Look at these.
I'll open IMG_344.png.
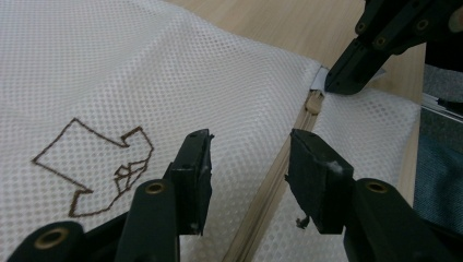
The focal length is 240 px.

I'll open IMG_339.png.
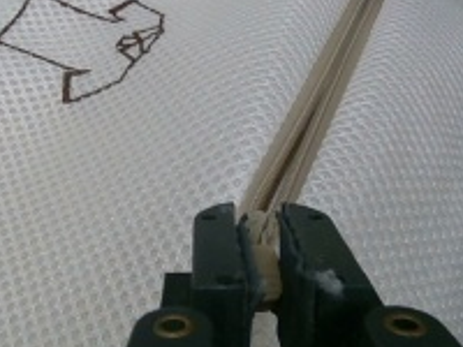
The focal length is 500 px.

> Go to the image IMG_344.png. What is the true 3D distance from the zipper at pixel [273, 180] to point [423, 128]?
1279 mm
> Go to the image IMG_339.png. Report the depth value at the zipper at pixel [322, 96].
205 mm
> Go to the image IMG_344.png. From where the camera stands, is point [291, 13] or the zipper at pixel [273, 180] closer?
The zipper at pixel [273, 180]
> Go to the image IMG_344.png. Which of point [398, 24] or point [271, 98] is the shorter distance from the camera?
Point [398, 24]
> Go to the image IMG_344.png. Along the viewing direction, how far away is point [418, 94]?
195 mm
